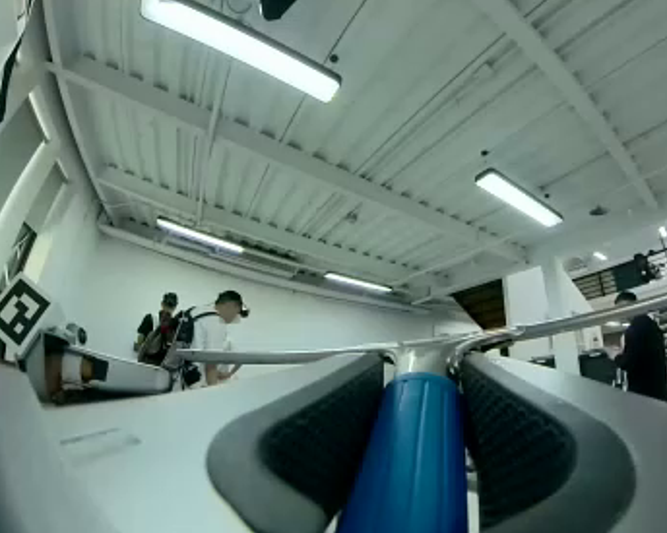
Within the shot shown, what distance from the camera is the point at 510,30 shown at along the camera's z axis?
98.4cm

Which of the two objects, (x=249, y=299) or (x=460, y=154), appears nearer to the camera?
(x=460, y=154)

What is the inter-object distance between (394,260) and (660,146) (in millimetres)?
3949

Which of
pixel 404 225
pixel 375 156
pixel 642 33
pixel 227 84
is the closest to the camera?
pixel 642 33

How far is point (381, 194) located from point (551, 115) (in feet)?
5.71

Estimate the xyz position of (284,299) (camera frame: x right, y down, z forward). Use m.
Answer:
(-0.896, 0.596, 5.545)

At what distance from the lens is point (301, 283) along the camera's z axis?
5408mm

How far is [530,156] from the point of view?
1989 mm

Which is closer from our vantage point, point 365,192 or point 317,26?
point 317,26

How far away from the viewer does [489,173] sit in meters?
1.89

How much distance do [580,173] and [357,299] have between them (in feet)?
14.31

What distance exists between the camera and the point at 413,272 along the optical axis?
5.00m

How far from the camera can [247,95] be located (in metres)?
2.07

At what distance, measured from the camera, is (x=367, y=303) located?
5.87 meters

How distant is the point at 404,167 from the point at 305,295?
365.6 cm

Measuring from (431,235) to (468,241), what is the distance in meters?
0.58

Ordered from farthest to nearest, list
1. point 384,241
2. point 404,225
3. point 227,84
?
1. point 384,241
2. point 404,225
3. point 227,84

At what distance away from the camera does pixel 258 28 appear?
1.49 m

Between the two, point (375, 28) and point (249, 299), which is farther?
point (249, 299)

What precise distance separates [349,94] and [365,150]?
0.60 m

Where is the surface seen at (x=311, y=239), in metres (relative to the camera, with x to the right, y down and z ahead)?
(-0.332, -0.392, 4.411)

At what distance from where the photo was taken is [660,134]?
1.28 meters

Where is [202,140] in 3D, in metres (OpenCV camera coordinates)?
(-1.304, -1.142, 2.699)
